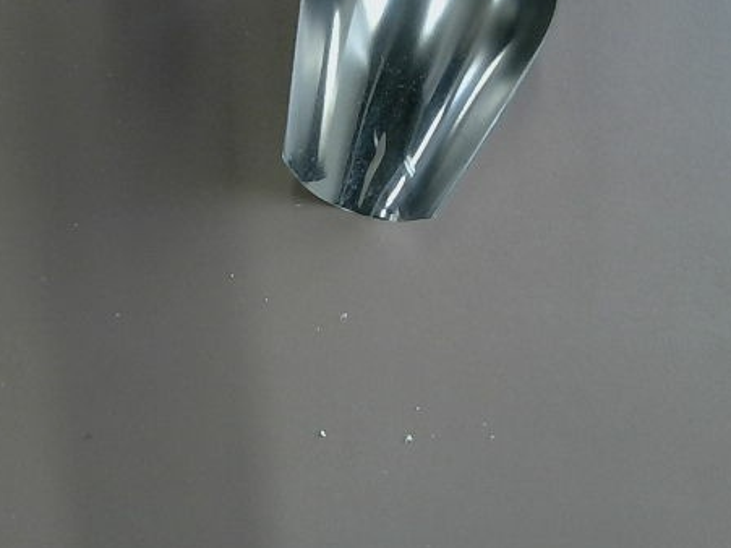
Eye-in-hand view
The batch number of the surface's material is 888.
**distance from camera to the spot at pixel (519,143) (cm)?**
33cm

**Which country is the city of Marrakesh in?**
Morocco.

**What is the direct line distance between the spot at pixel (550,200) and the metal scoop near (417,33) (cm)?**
10cm

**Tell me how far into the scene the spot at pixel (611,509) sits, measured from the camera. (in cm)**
35cm

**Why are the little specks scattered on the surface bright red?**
They're white, not red.

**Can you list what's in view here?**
A metal scoop, tiny white specks, a greyish surface.

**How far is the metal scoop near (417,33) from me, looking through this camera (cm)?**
29cm

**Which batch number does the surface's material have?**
The surface's material has batch number 888.

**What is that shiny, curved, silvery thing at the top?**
It looks like a metal scoop.

